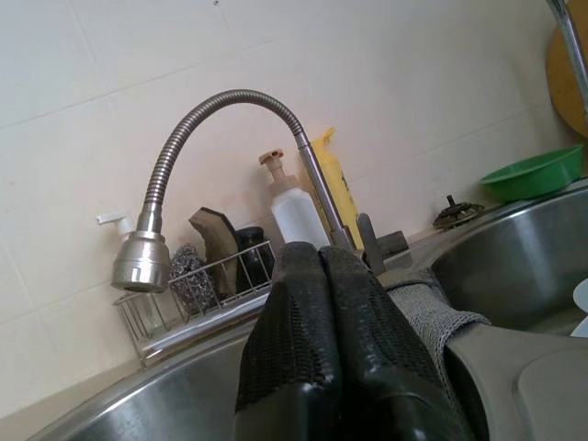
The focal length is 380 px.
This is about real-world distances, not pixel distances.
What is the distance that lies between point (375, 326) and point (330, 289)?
1.3cm

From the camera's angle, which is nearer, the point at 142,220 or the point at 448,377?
the point at 448,377

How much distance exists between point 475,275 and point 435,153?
209mm

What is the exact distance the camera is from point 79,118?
1.581 ft

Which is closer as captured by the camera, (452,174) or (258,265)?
(258,265)

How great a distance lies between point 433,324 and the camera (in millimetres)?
271

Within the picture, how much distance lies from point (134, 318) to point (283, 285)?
1.456 ft

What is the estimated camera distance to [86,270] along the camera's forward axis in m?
0.47

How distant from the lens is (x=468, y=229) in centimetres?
49.0

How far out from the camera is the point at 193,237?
0.50 meters

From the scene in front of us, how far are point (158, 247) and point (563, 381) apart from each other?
0.25m

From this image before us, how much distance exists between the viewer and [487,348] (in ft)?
0.73

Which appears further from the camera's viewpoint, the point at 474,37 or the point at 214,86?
the point at 474,37

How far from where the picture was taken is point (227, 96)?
0.36 m

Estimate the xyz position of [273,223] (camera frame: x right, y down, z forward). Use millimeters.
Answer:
(-31, 6, 505)

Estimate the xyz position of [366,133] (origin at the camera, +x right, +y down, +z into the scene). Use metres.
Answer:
(0.104, -0.126, 0.551)

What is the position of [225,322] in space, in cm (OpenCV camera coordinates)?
(-8.3, 12.3, 44.1)

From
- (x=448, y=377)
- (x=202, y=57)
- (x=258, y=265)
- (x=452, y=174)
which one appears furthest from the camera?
(x=452, y=174)

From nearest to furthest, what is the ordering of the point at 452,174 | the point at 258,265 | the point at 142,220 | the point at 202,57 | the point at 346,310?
1. the point at 346,310
2. the point at 142,220
3. the point at 258,265
4. the point at 202,57
5. the point at 452,174

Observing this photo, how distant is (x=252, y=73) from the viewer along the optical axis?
527 millimetres

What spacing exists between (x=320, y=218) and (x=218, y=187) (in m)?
0.15

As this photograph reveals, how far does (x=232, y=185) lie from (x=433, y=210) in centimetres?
30.3

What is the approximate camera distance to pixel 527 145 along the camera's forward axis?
0.60 meters
